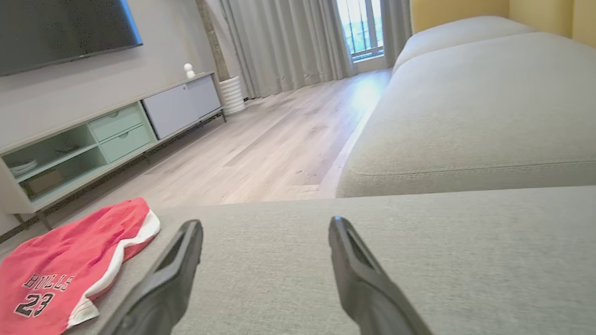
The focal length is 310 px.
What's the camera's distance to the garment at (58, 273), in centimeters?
34.4 cm.
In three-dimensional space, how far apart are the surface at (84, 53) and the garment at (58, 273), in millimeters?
2386 mm.
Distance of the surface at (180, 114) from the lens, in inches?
101.2 in.
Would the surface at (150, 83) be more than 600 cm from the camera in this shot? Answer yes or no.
No.
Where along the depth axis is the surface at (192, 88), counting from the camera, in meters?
2.729 m.
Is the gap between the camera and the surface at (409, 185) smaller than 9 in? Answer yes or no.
No.
